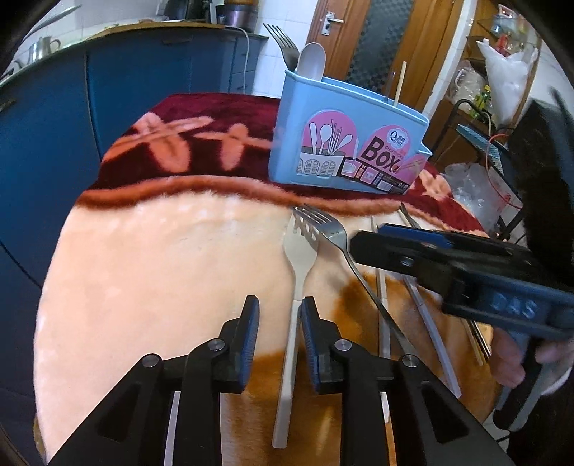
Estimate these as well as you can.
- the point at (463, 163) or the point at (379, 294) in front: the point at (379, 294)
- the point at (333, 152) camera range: 19.1 cm
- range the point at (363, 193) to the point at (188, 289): 20.2 cm
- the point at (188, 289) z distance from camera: 12.6 cm
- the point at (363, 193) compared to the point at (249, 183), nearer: the point at (249, 183)
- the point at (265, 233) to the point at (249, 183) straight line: 6.1 cm
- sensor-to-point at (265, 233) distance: 16.4 cm
